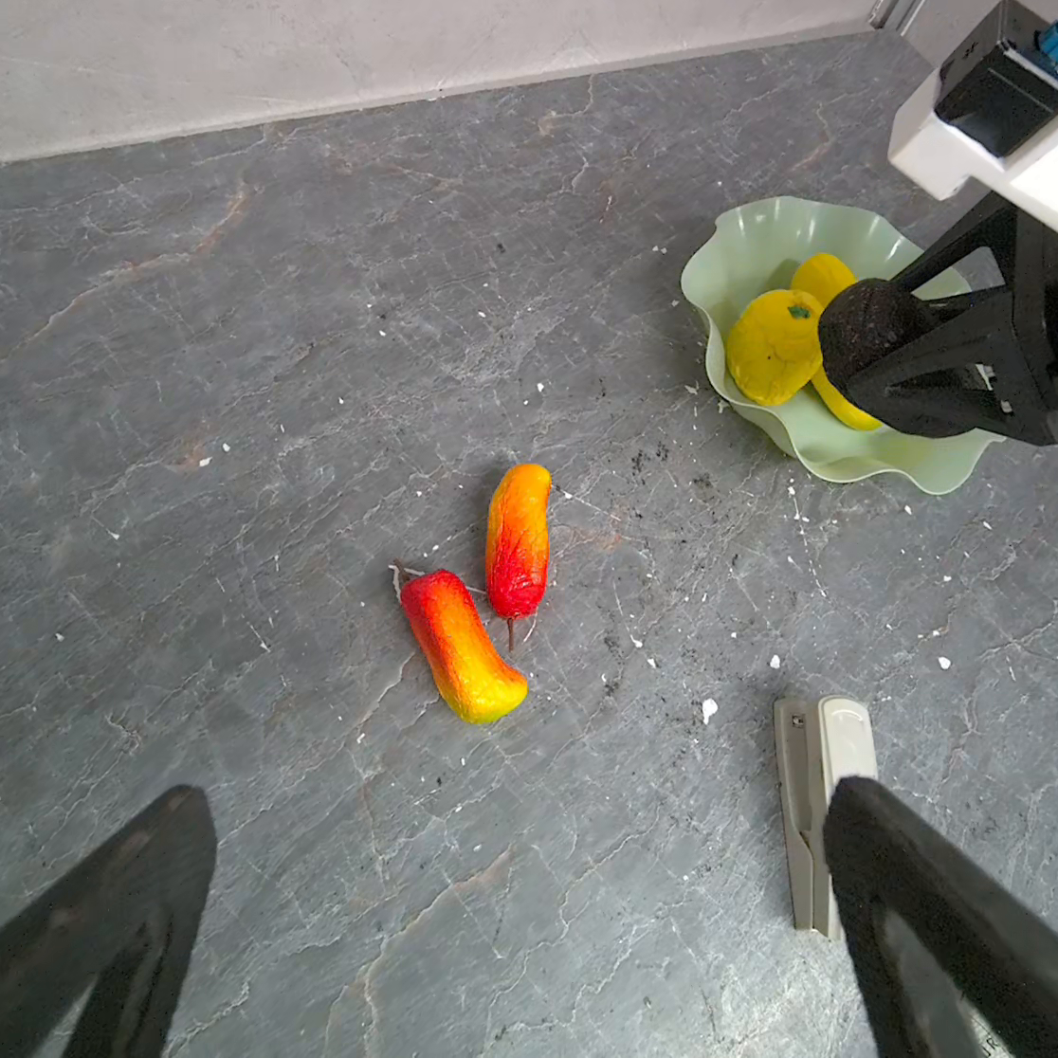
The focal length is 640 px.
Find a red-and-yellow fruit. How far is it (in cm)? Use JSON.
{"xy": [482, 684], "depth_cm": 31.3}
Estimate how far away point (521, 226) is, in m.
0.504
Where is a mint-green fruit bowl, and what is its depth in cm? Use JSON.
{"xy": [779, 230], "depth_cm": 47.7}
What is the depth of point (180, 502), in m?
0.362
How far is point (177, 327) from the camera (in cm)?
41.3
